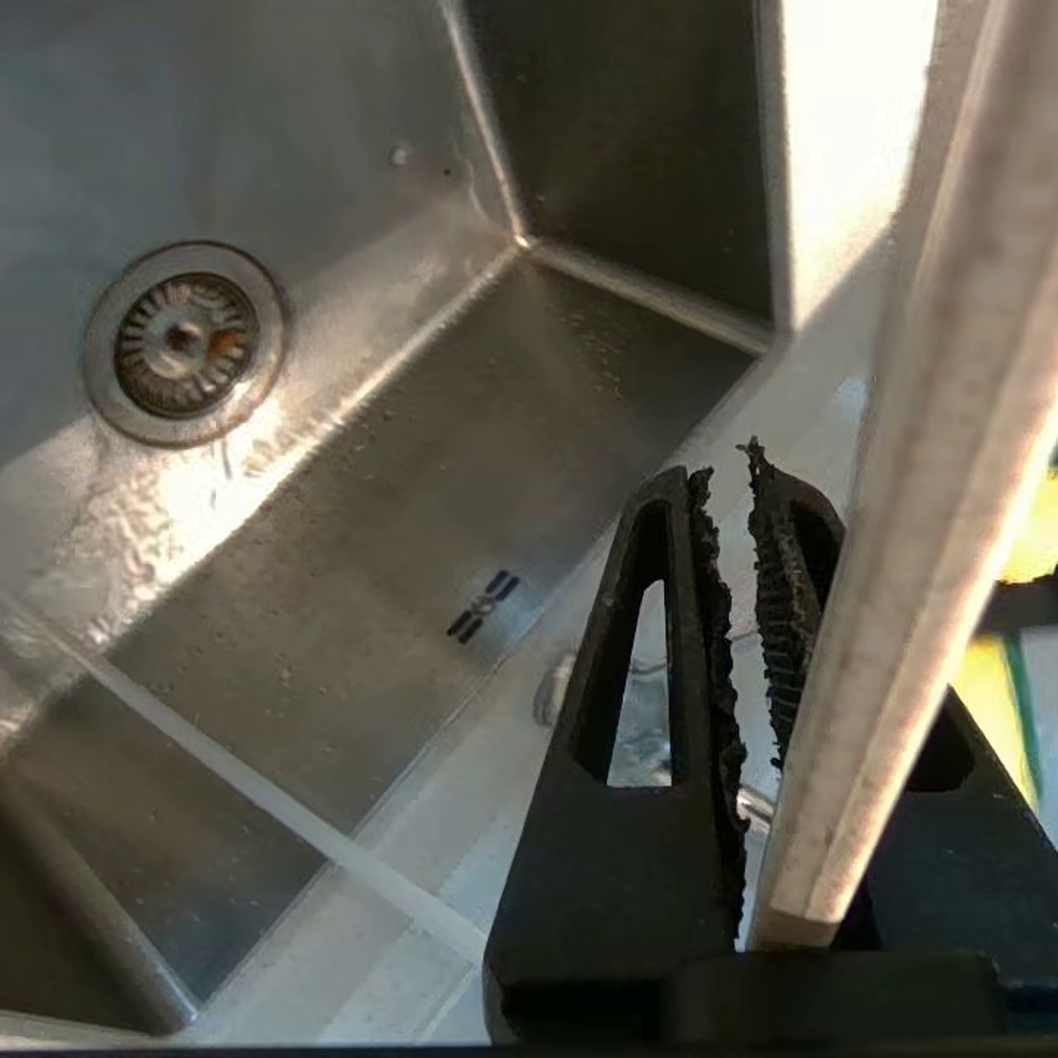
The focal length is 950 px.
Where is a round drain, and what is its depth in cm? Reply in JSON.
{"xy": [182, 343], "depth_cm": 50.7}
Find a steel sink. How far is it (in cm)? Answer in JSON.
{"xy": [362, 560], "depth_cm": 55.8}
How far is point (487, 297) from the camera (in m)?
0.65
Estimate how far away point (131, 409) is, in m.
0.50
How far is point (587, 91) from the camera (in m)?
0.54
